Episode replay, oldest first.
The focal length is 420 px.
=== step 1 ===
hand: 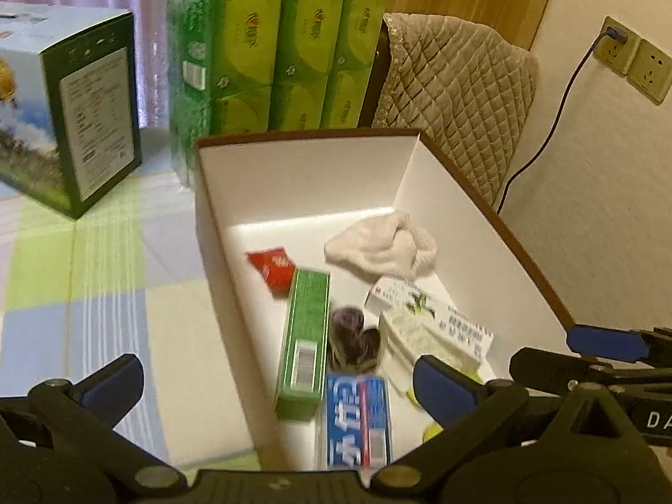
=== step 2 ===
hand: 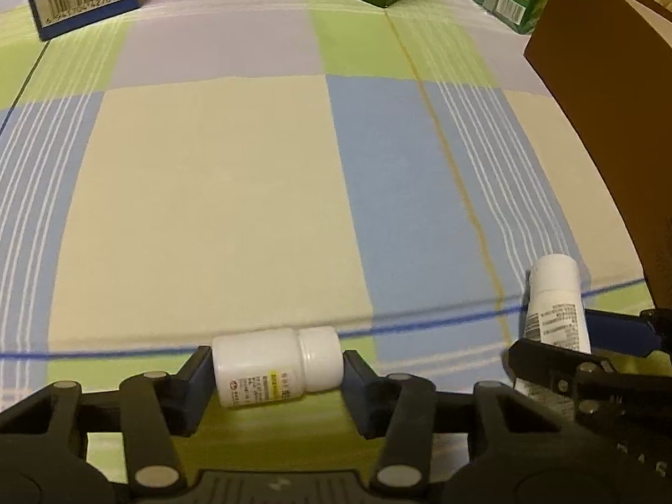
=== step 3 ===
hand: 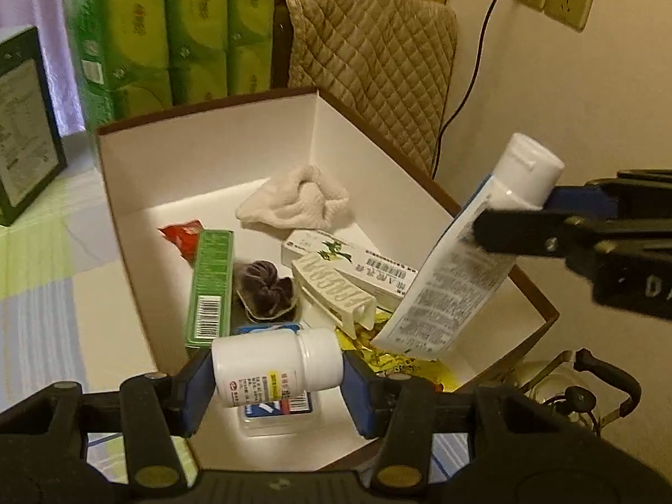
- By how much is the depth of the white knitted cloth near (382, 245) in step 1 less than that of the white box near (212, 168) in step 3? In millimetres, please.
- 63mm
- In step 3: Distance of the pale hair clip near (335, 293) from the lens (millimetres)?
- About 333mm
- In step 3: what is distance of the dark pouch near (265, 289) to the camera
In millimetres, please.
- About 335mm
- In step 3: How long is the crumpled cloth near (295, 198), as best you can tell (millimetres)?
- About 101mm
